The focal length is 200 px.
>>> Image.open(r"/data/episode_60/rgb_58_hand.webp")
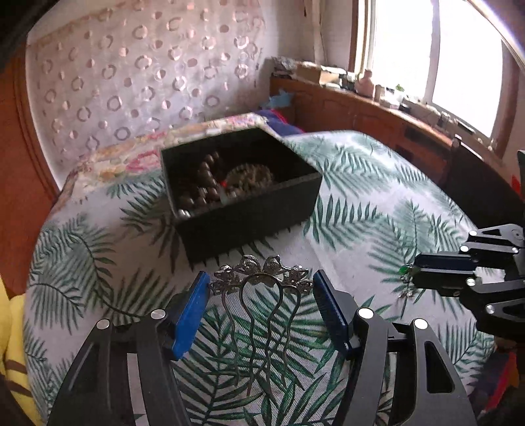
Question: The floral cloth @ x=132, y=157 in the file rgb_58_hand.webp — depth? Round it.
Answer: roughly 90 centimetres

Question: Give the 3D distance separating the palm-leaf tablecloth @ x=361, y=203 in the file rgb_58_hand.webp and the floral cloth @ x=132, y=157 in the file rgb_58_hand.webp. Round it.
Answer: roughly 113 centimetres

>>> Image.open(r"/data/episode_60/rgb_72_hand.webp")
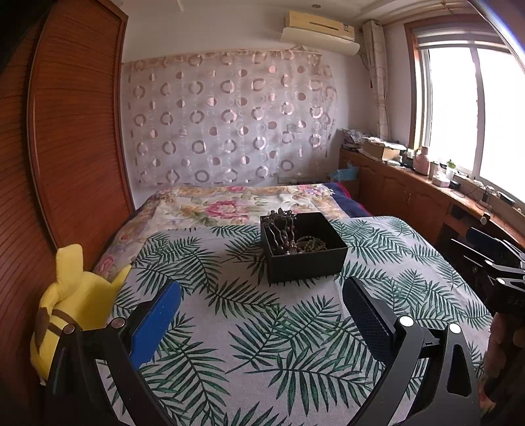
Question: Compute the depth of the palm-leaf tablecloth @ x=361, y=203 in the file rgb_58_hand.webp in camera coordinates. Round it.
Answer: roughly 23 centimetres

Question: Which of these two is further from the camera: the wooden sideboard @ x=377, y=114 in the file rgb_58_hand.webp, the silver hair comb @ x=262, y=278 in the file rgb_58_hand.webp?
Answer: the wooden sideboard

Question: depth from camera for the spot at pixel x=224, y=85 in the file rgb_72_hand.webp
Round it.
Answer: roughly 167 centimetres

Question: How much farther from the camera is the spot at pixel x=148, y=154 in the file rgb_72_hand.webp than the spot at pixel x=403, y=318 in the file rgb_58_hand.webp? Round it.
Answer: 172 centimetres

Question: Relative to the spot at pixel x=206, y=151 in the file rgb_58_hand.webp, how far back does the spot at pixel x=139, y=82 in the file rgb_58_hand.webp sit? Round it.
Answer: roughly 99 centimetres

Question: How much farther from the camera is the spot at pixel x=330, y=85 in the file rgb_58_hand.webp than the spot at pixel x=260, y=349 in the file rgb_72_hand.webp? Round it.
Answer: 111 centimetres

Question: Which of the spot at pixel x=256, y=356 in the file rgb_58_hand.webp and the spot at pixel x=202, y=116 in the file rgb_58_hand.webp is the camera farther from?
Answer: the spot at pixel x=202, y=116 in the file rgb_58_hand.webp

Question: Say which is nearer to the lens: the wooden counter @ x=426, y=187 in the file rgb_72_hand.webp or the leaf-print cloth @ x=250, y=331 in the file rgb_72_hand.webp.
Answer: the leaf-print cloth

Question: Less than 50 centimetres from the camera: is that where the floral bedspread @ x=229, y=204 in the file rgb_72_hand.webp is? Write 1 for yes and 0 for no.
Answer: 0

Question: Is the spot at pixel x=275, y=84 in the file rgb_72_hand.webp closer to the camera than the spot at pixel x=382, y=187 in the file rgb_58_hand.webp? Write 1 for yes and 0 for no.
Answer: 0

